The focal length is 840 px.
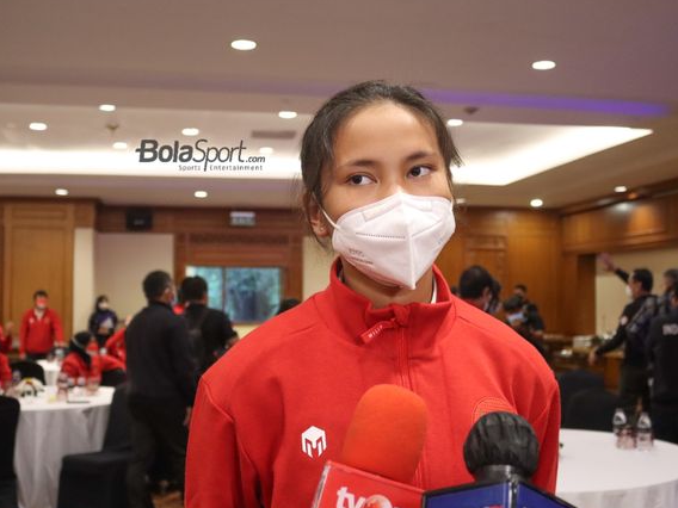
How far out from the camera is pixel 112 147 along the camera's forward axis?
10634 mm

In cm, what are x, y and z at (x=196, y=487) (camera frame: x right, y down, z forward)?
(-20, 32, 115)

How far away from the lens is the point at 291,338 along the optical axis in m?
1.16

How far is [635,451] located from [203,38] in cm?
370

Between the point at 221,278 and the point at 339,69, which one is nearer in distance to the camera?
the point at 339,69

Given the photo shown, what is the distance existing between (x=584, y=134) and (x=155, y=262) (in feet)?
25.9

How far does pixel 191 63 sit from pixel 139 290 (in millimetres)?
8846

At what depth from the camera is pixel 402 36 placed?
217 inches

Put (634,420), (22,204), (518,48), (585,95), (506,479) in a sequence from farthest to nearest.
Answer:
1. (22,204)
2. (585,95)
3. (518,48)
4. (634,420)
5. (506,479)

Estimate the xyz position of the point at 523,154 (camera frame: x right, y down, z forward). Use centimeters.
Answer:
(250, -135, 1130)

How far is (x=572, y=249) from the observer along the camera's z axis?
14.7m

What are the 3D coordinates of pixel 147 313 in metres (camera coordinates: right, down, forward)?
(-1.25, 0.39, 5.47)

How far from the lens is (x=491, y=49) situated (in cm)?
582

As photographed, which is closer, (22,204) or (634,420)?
(634,420)

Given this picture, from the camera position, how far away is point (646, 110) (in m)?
7.59

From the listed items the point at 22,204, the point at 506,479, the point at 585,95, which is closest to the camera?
the point at 506,479

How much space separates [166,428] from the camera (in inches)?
216

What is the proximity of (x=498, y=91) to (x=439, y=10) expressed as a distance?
212 cm

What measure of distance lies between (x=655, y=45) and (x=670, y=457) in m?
3.05

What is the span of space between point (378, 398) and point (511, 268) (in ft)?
47.7

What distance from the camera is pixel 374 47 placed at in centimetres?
576

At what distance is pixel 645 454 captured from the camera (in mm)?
3994

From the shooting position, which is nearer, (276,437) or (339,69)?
(276,437)
